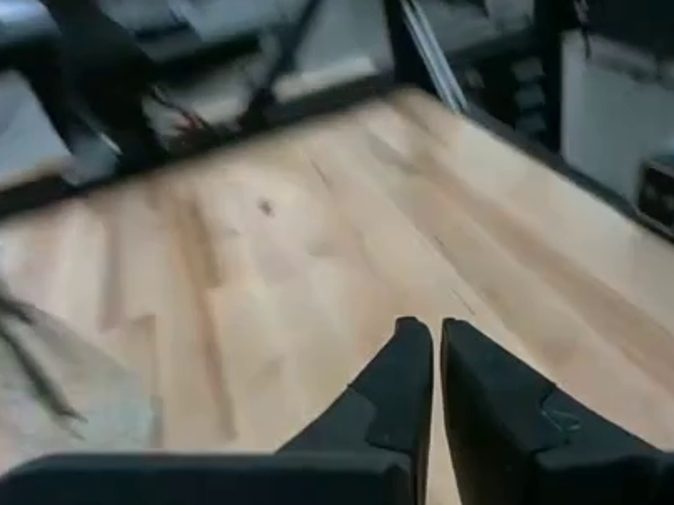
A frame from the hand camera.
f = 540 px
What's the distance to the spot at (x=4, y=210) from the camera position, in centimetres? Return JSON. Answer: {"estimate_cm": 64.9}
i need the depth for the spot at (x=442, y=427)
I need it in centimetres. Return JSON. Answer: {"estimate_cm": 28.6}
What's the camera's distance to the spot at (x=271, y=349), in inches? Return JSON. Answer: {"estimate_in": 14.9}
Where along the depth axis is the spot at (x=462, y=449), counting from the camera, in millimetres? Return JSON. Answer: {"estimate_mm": 84}
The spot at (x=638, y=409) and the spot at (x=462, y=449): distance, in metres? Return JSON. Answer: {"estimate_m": 0.239}
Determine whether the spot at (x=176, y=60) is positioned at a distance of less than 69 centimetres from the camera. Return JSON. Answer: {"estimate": false}
